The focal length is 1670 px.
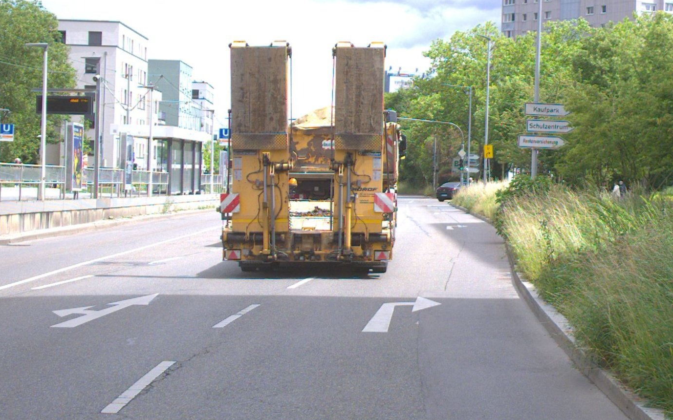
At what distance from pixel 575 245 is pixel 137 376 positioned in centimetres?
987

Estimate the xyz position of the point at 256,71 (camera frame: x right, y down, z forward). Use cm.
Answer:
(-115, -199, 2416)

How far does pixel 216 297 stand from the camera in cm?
2093

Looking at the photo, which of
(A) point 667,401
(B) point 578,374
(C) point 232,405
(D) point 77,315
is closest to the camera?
(A) point 667,401

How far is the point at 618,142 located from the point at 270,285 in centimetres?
1946

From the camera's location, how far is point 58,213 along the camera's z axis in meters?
42.4

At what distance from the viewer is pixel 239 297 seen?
21.1 metres

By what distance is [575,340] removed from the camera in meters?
14.7

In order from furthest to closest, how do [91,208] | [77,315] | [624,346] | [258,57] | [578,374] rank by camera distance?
[91,208] > [258,57] > [77,315] > [578,374] > [624,346]

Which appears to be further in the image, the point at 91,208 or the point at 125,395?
the point at 91,208

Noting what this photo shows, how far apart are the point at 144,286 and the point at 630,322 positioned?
1181cm

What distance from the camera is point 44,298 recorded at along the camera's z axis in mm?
20364

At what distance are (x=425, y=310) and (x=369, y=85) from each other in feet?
18.6

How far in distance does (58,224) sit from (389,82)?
20077mm

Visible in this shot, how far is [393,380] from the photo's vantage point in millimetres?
12752

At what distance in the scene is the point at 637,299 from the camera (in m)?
12.3

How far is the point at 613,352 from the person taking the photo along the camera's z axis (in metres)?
12.2

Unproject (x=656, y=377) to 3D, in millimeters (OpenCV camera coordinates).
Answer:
(2025, 1052, 10559)

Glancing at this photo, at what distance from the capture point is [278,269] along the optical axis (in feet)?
86.2

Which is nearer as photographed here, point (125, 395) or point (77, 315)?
point (125, 395)

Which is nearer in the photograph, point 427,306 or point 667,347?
point 667,347

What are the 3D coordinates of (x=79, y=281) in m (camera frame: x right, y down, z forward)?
(-3.64, 1.01, 23.83)

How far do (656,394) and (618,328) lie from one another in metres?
1.59
